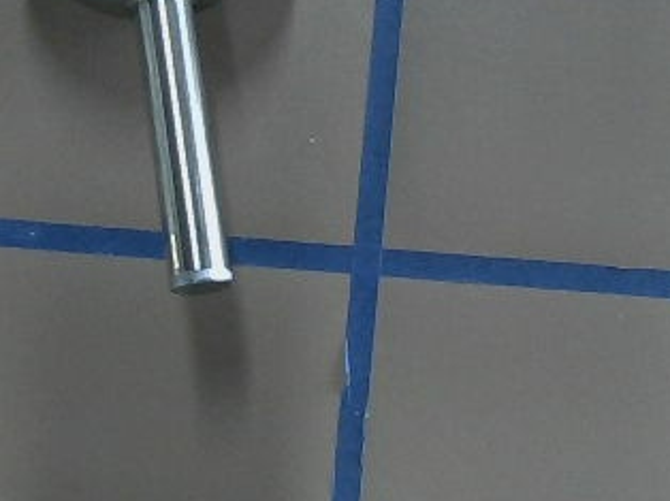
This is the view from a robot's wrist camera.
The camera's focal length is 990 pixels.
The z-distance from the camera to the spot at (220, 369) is 348 millimeters.
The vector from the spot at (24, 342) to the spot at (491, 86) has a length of 188 millimeters.
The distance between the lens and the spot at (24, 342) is 354 millimeters.
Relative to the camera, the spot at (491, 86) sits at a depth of 350 millimeters.
